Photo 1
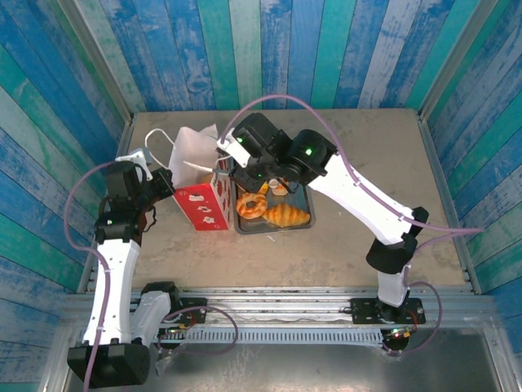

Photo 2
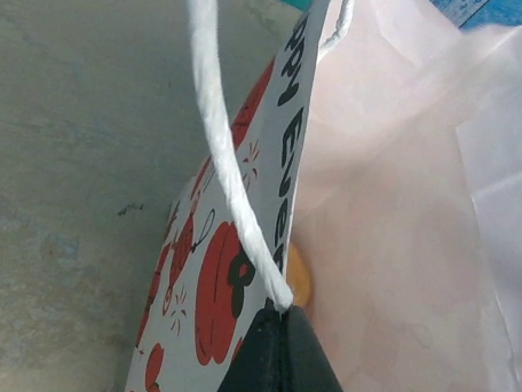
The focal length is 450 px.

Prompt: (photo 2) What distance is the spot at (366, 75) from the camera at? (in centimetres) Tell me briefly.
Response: Approximately 21.5 cm.

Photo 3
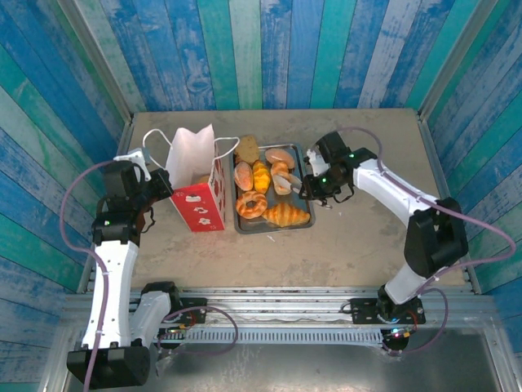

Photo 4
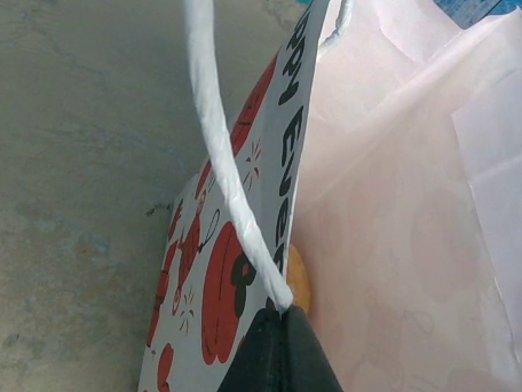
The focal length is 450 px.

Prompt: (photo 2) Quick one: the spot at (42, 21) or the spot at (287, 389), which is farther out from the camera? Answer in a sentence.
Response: I think the spot at (42, 21).

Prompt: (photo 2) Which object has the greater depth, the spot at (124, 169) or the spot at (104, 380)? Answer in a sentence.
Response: The spot at (124, 169) lies farther out.

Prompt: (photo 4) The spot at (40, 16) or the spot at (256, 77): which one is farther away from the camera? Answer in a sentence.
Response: I'd go with the spot at (256, 77).

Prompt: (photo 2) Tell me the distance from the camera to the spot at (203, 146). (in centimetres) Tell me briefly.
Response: About 41.5 cm.

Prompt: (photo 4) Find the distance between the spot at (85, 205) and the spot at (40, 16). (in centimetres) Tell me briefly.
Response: Best guess: 19.1 cm.

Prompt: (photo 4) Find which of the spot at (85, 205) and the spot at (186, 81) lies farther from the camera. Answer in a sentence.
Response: The spot at (186, 81) is further.

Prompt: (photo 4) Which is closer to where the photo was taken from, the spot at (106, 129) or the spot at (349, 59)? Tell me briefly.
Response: The spot at (349, 59), it seems.

